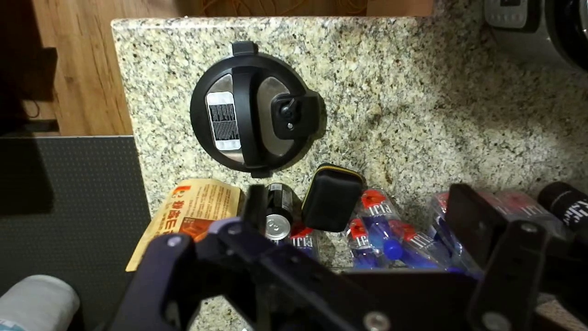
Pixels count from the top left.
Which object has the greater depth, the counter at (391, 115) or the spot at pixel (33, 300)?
I think the spot at pixel (33, 300).
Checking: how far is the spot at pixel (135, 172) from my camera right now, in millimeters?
The depth is 1614 millimeters.
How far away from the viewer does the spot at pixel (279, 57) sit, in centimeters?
It's roughly 60.3 centimeters from the lens.
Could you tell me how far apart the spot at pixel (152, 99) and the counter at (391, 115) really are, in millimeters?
Estimated: 453 millimeters.
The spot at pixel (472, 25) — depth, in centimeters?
I'd estimate 58.6 centimeters.
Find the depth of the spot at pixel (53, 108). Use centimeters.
Depth: 150.4 centimeters.
